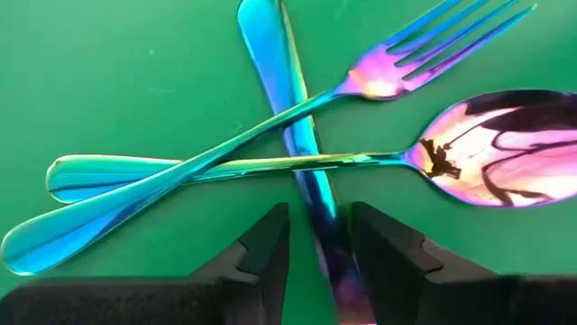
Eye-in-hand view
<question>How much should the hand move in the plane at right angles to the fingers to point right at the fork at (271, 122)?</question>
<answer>To center the fork at (271, 122) on the tool axis, the gripper moves 0.017 m left and 0.033 m up.</answer>
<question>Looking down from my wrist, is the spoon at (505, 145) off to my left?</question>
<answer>no</answer>
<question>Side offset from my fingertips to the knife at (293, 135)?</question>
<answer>Lining my fingers up with the knife at (293, 135) takes a sideways move of 0.010 m left.</answer>
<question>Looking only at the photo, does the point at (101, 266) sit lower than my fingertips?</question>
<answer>Yes.</answer>
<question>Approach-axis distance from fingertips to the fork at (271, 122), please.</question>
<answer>Projected onto the approach axis, the distance from the fingertips to the fork at (271, 122) comes to 0.006 m.</answer>
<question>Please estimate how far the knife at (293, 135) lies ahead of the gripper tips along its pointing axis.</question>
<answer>The knife at (293, 135) lies ahead of the gripper tips, along the gripper axis, by 0.006 m.</answer>
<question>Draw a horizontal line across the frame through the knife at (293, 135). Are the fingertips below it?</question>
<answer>Yes.</answer>
